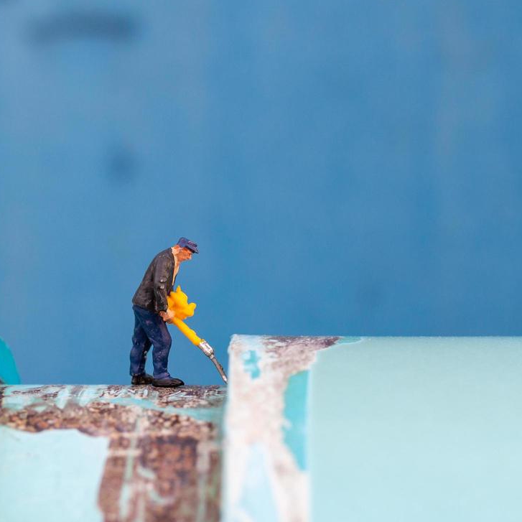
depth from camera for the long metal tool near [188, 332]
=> 0.210 meters.
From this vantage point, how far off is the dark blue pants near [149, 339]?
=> 0.211 meters.
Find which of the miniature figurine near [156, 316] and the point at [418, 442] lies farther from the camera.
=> The miniature figurine near [156, 316].
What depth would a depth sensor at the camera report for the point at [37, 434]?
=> 0.175 meters.
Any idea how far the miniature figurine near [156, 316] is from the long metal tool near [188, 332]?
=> 0.005 meters.
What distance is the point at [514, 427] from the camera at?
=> 0.168 meters.
